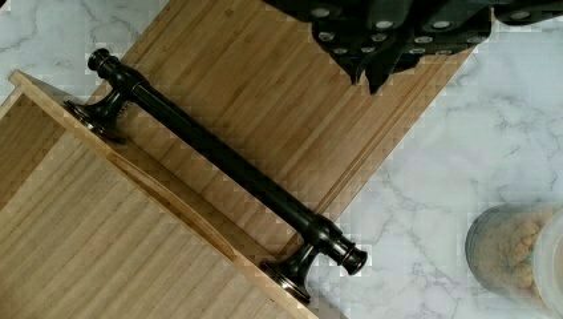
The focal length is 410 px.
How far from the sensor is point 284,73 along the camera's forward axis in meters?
0.447

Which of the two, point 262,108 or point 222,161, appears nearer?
point 222,161

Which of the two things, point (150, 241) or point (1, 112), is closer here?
point (1, 112)

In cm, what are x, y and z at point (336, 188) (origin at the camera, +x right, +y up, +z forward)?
(5.1, -3.4, 43.1)

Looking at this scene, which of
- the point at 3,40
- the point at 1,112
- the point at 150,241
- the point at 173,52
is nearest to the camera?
the point at 1,112

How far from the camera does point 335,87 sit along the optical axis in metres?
0.441

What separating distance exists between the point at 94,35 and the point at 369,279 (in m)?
0.422

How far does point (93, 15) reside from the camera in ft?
1.617

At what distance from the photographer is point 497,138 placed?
0.438 m

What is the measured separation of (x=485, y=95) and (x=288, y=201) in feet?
0.823

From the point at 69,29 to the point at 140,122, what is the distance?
157mm

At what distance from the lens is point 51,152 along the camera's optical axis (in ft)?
1.442

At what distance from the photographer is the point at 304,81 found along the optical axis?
0.444 metres

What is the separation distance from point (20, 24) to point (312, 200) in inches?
16.22

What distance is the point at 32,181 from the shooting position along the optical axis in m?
0.438

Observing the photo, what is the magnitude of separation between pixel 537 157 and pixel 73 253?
0.496m

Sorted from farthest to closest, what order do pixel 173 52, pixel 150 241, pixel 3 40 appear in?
pixel 3 40, pixel 173 52, pixel 150 241

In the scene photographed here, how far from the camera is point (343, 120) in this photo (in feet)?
1.432

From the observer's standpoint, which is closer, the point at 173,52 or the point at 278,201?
the point at 278,201

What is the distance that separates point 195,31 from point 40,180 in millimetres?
231

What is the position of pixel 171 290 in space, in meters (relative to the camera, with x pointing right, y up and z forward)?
(-0.118, -0.137, 0.418)

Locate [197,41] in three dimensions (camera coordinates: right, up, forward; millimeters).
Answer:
(-101, 127, 458)

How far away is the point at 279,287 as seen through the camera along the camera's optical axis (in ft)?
1.039
